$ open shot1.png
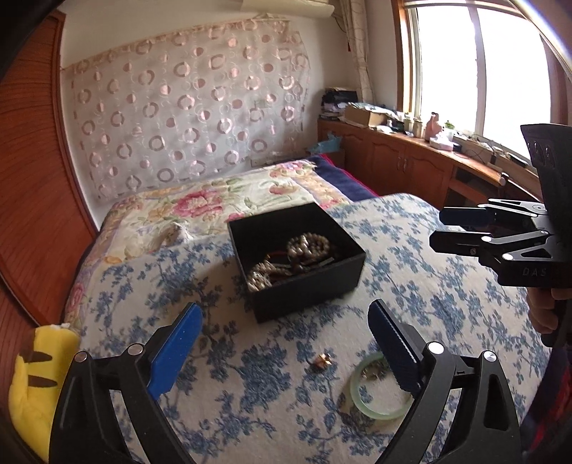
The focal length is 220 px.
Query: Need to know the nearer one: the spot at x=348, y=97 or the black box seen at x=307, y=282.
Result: the black box seen at x=307, y=282
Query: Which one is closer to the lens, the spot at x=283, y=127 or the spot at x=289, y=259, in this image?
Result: the spot at x=289, y=259
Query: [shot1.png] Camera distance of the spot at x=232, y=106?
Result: 168 cm
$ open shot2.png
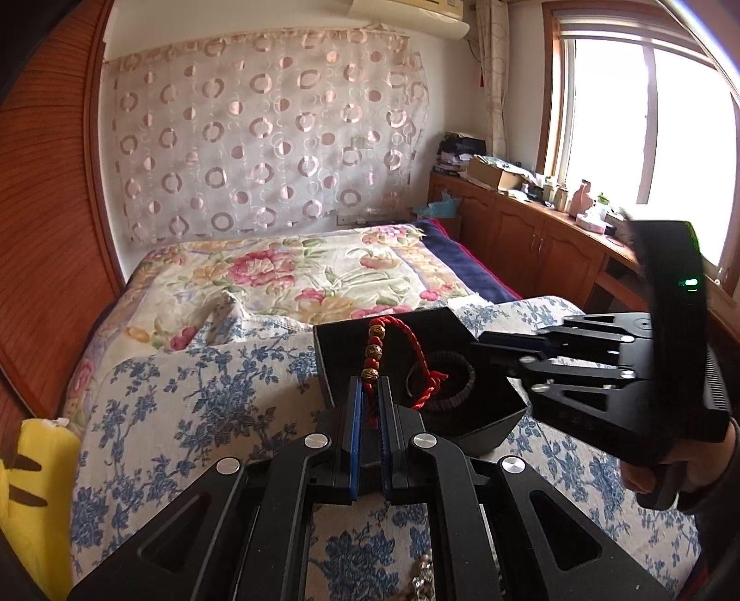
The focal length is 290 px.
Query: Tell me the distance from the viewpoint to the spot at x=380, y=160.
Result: 186 cm
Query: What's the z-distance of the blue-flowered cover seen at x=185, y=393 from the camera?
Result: 23 cm
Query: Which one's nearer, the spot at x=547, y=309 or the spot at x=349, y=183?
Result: the spot at x=547, y=309
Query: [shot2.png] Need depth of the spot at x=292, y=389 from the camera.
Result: 25 cm
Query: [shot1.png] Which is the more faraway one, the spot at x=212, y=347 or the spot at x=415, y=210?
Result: the spot at x=415, y=210
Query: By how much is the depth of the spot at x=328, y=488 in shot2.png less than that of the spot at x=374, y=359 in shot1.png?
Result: 12 cm
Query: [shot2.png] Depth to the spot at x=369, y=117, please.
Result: 165 cm
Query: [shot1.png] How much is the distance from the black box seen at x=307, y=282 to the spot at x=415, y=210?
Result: 34 cm
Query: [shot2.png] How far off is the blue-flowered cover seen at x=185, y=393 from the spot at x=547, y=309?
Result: 49 cm
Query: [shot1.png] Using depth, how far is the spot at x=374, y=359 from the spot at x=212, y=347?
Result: 17 cm
